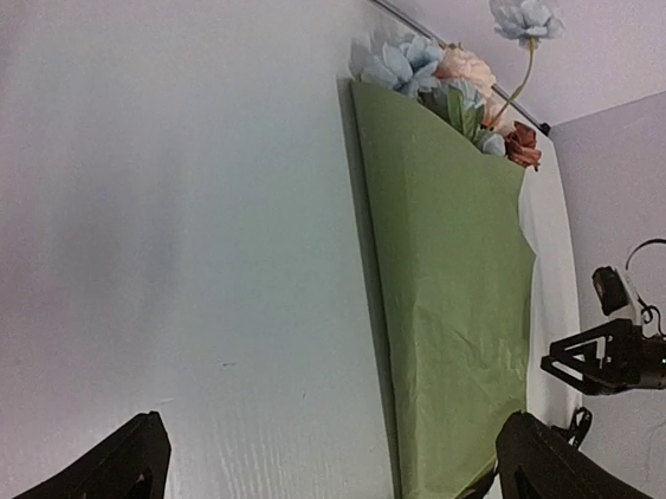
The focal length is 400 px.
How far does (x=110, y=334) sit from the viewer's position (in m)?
0.17

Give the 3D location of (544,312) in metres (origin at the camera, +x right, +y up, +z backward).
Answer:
(0.313, -0.096, -0.536)

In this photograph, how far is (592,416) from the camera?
0.64 meters

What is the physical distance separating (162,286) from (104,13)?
16.7 centimetres

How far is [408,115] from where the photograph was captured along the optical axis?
281mm

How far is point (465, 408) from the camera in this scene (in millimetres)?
306

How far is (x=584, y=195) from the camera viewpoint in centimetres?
70.0

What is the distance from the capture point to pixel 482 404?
12.67 inches

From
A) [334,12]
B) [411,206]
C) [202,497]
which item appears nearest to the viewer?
[202,497]

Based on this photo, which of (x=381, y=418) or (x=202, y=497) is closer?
(x=202, y=497)

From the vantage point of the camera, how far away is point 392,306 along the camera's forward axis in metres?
0.28

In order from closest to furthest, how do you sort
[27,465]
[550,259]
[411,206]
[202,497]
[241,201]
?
[27,465] < [202,497] < [241,201] < [411,206] < [550,259]

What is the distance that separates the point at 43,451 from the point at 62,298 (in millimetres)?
75

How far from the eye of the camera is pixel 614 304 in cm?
37.2

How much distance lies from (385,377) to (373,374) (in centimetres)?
1.4

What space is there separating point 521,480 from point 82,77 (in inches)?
10.02

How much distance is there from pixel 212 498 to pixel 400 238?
206 millimetres

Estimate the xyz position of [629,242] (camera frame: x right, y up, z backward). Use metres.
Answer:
(0.567, 0.007, -0.626)

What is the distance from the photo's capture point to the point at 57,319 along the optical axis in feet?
0.51

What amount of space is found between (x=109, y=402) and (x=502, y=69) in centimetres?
64.7

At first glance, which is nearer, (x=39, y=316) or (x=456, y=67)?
(x=39, y=316)

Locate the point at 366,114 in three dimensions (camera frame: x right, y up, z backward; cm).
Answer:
(2.5, 10.1, -29.0)

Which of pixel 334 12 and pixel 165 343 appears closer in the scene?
pixel 165 343
